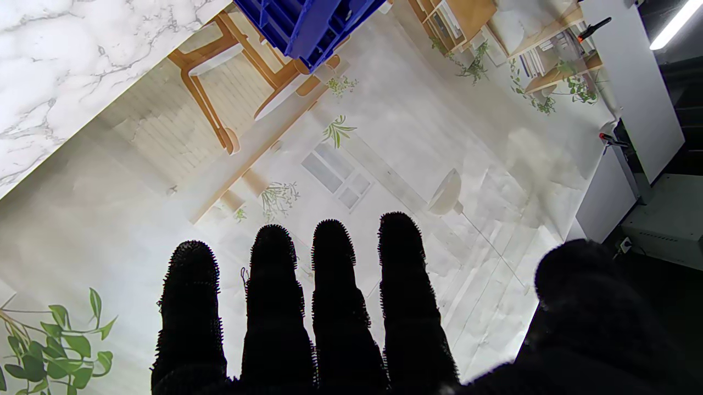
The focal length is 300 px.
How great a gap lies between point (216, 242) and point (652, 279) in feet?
7.755

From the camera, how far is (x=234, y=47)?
0.565 meters

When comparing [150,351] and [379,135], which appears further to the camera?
[379,135]

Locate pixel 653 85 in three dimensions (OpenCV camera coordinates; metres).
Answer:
(1.636, -0.615, 1.555)

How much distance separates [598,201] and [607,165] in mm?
211

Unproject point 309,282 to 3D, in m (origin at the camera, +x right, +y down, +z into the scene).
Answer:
(-0.069, 0.162, 0.600)

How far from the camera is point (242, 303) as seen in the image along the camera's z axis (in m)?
0.544

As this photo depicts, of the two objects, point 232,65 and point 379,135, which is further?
point 379,135

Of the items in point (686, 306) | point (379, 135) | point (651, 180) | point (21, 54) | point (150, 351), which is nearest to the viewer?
point (21, 54)

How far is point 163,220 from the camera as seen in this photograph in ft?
1.555

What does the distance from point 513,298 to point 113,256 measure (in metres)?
0.887

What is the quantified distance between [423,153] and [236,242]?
480 mm

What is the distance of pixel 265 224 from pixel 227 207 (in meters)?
0.078

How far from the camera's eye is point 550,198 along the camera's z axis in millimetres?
943

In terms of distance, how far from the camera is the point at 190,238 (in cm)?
50.0

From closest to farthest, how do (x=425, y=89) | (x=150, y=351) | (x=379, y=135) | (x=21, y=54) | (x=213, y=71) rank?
(x=21, y=54) < (x=150, y=351) < (x=213, y=71) < (x=379, y=135) < (x=425, y=89)

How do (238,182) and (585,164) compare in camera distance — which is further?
(585,164)

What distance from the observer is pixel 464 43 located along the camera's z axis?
88.7 cm

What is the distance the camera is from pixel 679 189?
5.698 ft

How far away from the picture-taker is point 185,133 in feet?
1.651

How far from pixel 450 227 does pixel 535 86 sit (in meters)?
0.638

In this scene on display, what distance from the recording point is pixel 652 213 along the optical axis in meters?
1.753

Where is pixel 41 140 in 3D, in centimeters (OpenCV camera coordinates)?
(-33.4, -6.7, 32.5)
